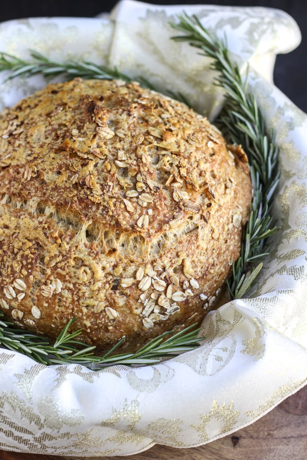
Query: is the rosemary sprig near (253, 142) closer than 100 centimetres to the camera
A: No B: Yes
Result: B
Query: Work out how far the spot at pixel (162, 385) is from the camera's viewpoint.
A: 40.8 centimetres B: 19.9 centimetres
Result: A
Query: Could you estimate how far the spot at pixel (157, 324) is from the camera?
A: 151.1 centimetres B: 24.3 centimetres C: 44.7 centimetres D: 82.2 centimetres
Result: C
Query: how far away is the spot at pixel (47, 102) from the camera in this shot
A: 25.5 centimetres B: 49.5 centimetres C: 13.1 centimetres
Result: B
